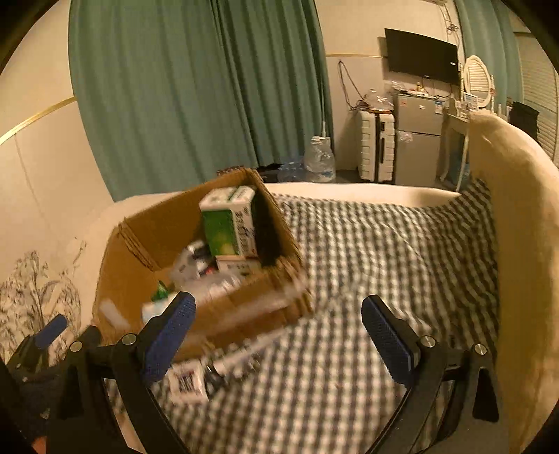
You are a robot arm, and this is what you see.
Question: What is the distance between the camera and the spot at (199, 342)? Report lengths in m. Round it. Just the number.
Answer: 0.22

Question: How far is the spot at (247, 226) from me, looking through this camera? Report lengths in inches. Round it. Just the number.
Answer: 12

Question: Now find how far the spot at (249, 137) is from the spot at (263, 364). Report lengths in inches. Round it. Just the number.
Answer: 85

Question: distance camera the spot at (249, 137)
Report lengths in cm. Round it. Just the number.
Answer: 205

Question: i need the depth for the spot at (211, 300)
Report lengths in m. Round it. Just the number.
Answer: 0.18

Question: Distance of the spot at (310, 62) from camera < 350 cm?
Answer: yes

